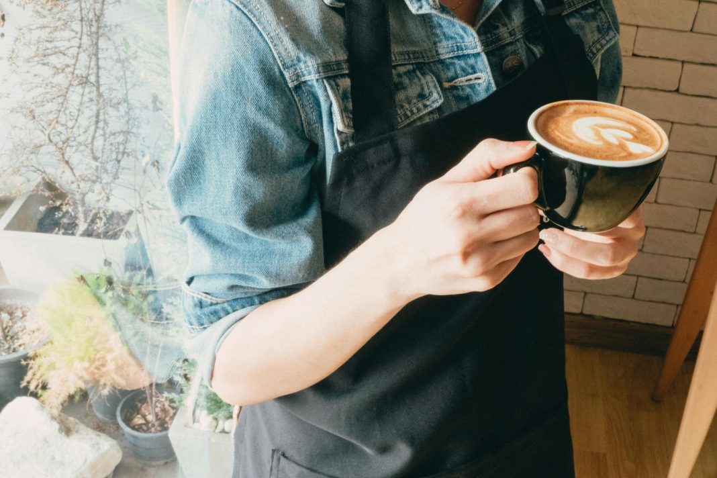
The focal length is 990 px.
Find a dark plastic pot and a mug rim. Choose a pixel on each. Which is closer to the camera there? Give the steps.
Dark plastic pot: at (145, 441), depth ~ 146.5 cm
Mug rim: at (593, 160), depth ~ 70.9 cm
Comparison: 70.9 < 146.5
Answer: mug rim
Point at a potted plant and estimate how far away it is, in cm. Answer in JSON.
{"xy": [151, 350], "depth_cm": 140.4}
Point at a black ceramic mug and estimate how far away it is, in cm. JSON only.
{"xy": [589, 182], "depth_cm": 71.8}
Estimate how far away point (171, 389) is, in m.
1.479
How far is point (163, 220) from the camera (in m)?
1.298
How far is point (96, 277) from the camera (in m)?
1.284
